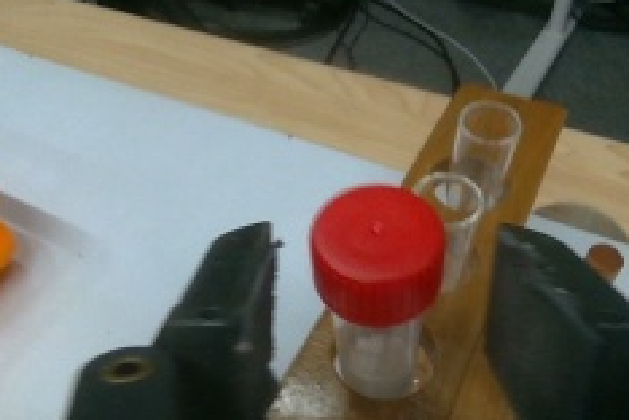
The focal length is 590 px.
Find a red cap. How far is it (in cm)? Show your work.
Position in the image: (377, 227)
Edges: (379, 187), (379, 327)
Size in pixels = 327 - 187 = 140 px
Physical size ≈ 2.2 cm
Distance from the camera = focal length × physical size / size in pixels = 590 × 2.2 / 140 = 9.3 cm
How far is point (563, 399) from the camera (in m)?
0.074
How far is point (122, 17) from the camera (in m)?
0.453
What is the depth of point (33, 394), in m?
0.219
